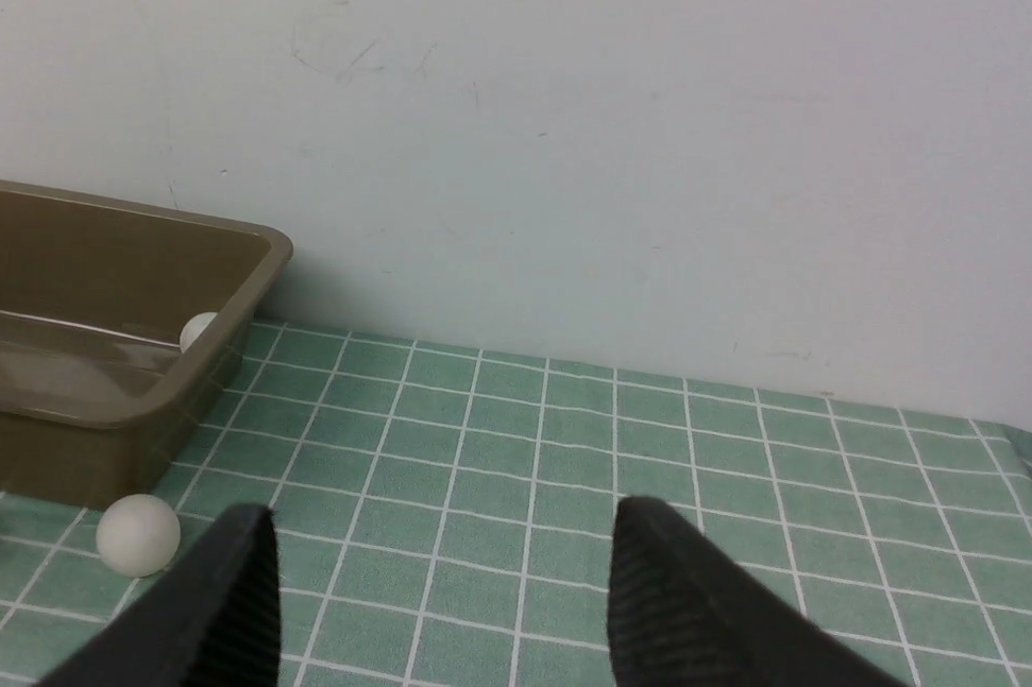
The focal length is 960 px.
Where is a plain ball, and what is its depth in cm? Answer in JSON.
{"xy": [137, 526], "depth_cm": 47.4}
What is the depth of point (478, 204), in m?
0.642
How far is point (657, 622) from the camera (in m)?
0.099
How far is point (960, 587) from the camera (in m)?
0.518
